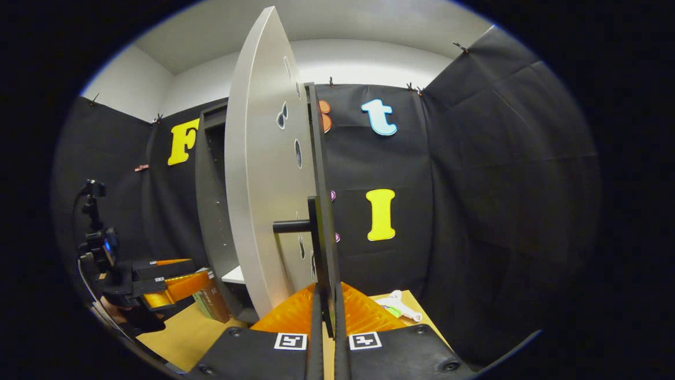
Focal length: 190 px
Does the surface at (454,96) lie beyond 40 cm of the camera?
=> Yes.
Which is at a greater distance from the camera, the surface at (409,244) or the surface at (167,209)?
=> The surface at (409,244).
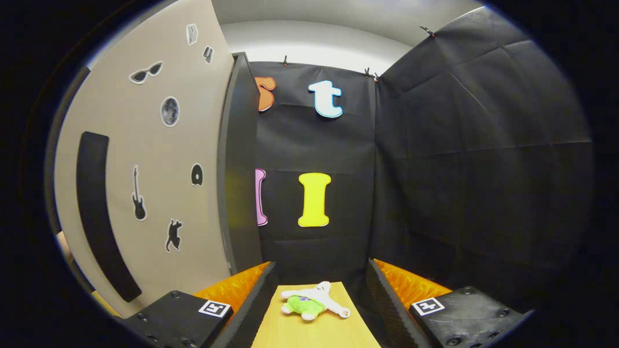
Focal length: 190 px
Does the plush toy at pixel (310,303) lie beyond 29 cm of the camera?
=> Yes.
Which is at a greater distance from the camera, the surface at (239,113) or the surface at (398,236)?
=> The surface at (398,236).
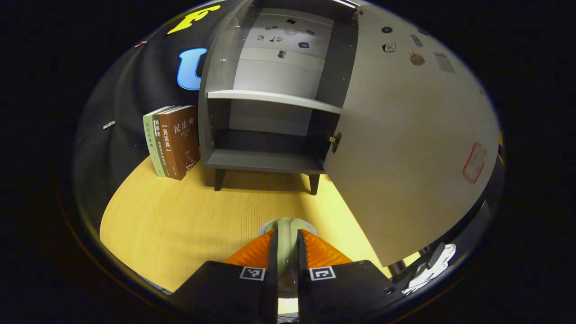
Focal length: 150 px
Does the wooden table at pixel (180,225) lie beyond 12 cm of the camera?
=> Yes.
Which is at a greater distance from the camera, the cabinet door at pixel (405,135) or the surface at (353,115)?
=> The surface at (353,115).
